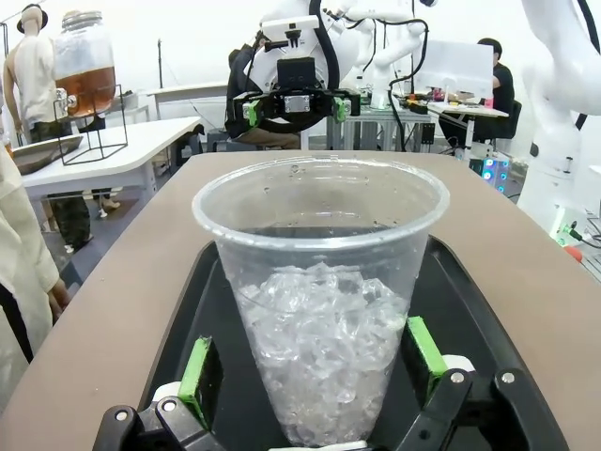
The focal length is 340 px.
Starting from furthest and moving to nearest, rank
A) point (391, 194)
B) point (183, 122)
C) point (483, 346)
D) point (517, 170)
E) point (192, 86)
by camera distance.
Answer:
point (517, 170) → point (192, 86) → point (183, 122) → point (483, 346) → point (391, 194)

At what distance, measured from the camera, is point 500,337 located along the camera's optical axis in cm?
24.3

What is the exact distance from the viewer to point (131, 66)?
3.225m

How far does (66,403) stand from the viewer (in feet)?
0.614

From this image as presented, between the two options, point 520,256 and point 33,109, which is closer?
point 520,256

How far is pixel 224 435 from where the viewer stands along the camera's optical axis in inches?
7.32

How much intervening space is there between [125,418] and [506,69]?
3.240 m

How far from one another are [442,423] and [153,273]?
0.323 m

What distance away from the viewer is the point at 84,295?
29.3 centimetres

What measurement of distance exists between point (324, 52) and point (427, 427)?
507 millimetres

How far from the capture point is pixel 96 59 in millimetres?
595

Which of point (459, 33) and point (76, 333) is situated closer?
point (76, 333)

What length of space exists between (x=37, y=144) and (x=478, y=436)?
1.367 m

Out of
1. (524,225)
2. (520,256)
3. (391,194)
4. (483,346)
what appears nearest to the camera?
(391,194)

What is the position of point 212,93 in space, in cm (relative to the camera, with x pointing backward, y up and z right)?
(-317.4, 155.8, -99.2)

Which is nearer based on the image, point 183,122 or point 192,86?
point 183,122

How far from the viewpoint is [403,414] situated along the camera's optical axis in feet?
0.653

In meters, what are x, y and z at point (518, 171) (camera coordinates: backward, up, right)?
(-3.431, 0.864, 2.496)

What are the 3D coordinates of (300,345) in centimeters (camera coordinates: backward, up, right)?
(-10.7, -3.3, -0.3)

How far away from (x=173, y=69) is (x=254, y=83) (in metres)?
3.665

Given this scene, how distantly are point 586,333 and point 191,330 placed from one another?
37.4 centimetres

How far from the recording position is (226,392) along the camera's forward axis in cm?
21.5

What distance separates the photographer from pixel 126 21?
290.4cm
